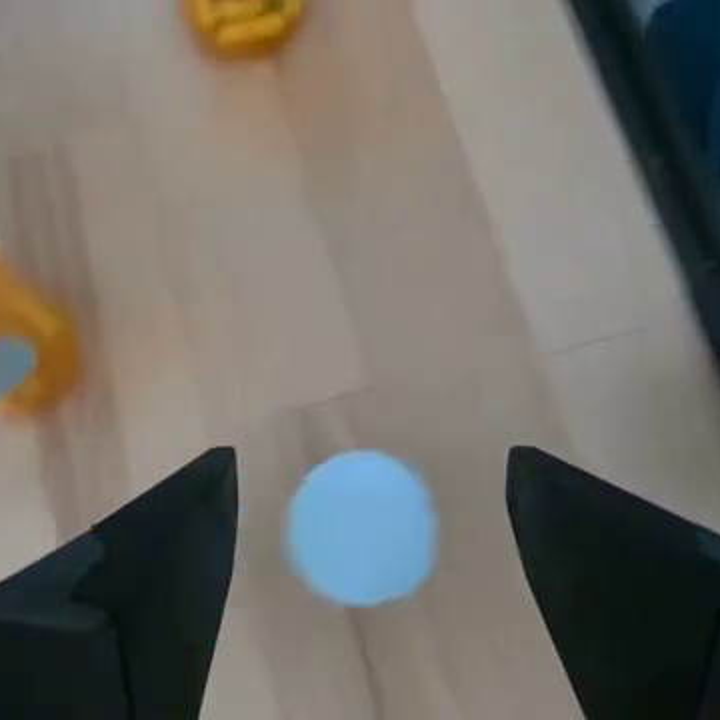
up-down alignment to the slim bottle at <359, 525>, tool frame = 0.9 cm down
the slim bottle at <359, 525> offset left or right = 0.3 cm left
